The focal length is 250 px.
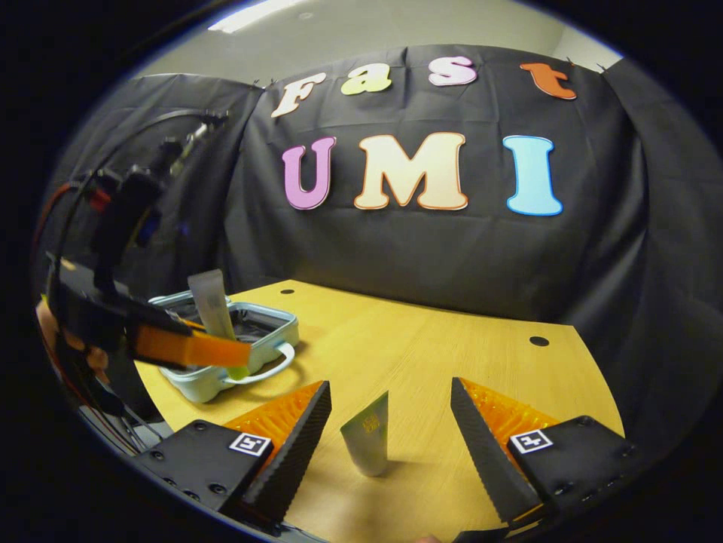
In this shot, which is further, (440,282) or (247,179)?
(247,179)

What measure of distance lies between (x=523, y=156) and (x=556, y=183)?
0.144 meters

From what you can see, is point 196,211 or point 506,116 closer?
point 506,116

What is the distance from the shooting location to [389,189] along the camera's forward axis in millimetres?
756

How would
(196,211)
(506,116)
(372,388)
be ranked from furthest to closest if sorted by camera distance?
(196,211)
(506,116)
(372,388)

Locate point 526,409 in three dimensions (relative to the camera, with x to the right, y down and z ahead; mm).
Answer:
(83, 82, 84)

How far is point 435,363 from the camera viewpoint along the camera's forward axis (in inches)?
17.51

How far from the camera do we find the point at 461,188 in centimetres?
66.0

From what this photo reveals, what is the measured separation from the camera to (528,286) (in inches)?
24.09

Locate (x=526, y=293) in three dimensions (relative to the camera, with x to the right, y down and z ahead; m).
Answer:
(0.506, 0.076, 0.619)

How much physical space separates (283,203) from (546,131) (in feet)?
3.451

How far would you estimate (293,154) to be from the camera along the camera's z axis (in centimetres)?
89.2

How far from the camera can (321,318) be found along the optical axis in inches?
26.23

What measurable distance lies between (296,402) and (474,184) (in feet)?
2.475

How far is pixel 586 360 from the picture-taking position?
345mm

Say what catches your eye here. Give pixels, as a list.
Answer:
- green tube (367, 441)

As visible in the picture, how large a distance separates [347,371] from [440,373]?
18.3 cm

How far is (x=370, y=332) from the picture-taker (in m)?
0.593
